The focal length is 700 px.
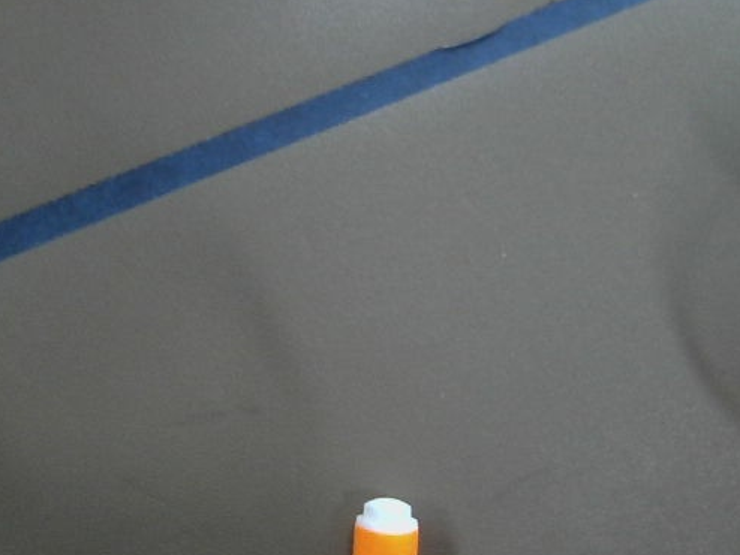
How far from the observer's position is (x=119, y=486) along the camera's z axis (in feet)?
0.58

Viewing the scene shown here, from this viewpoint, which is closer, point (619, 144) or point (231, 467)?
point (231, 467)

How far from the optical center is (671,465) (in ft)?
0.64

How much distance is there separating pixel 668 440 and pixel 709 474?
1.5cm

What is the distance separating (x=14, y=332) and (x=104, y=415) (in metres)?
0.03

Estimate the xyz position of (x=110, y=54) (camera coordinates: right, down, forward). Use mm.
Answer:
(-72, -62, 190)

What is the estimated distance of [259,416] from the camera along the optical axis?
183 millimetres

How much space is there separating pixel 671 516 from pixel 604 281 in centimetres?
6.7

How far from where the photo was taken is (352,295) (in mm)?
190

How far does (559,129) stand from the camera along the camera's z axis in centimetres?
20.3

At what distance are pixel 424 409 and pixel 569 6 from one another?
0.13m

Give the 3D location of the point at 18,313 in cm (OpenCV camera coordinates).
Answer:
(-9.1, 0.9, 17.9)

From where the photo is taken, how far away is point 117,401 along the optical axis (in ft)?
0.59

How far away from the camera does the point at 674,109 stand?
0.21 m

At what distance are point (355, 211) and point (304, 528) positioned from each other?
8.6 cm

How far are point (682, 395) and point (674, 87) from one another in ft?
0.30

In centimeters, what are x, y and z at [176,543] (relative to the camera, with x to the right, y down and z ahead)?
(-4.9, 6.8, 17.7)

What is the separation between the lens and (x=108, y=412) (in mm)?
179

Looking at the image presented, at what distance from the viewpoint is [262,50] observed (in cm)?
19.6
